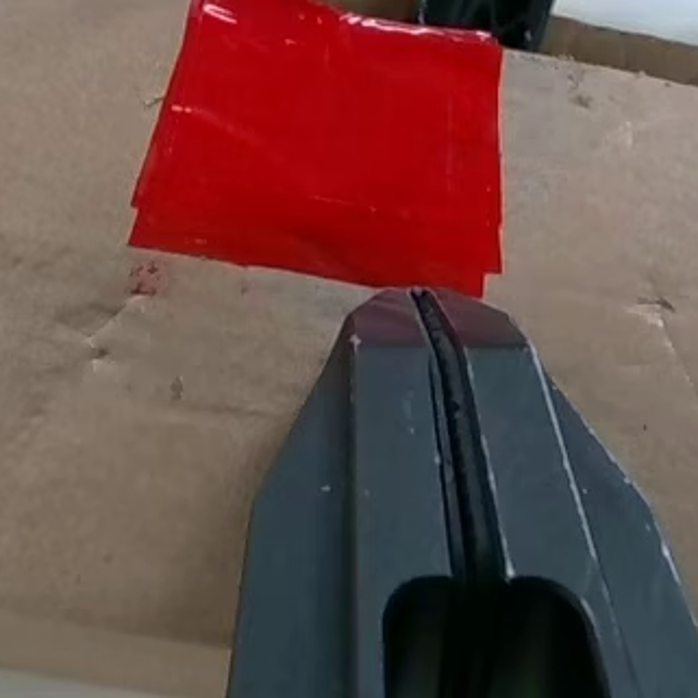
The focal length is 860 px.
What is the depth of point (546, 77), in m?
0.132
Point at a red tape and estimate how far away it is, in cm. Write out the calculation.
Pixel: (327, 140)
Edge pixels: (162, 112), (499, 167)
Size in pixels = sqrt((499 - 162)^2 + (167 - 112)^2) = 341 px
True size: about 4.7 cm
Distance = focal length * true size / size in pixels = 860 * 4.7 / 341 = 11.9 cm
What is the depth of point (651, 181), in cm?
12.2
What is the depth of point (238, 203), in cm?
11.0
